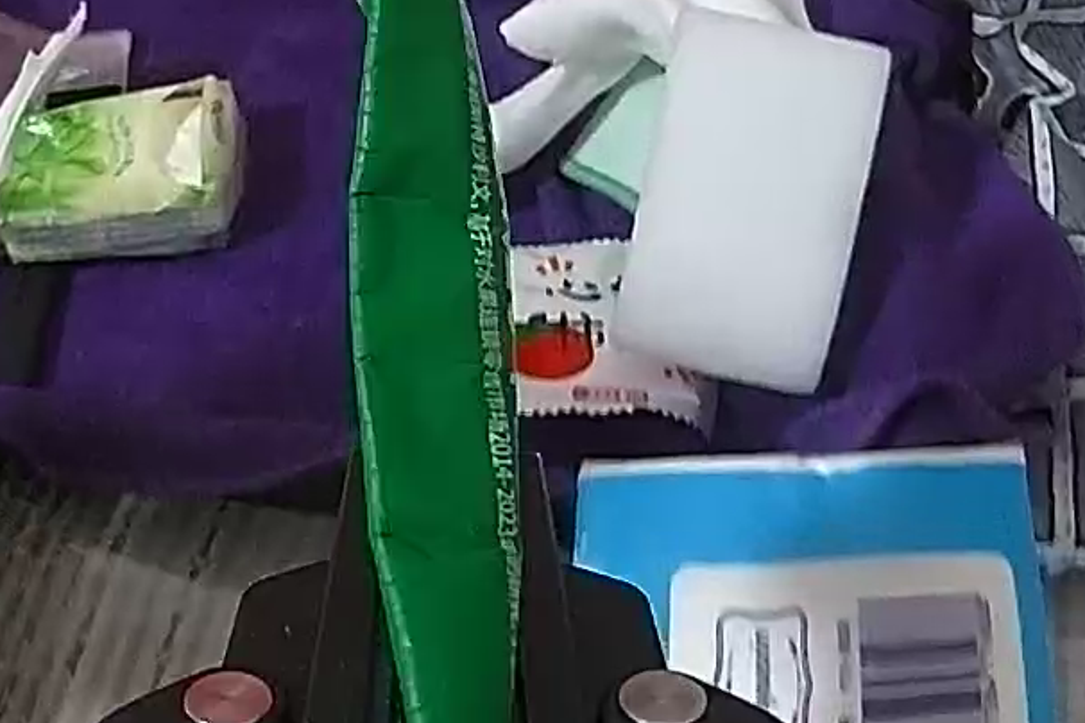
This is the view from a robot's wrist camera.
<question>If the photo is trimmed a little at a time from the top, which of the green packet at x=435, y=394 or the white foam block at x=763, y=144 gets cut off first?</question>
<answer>The white foam block</answer>
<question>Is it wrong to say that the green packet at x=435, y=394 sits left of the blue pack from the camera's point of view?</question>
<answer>No</answer>
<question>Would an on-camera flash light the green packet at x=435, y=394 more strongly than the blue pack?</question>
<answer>Yes</answer>
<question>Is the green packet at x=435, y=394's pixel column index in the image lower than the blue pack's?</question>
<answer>Yes</answer>
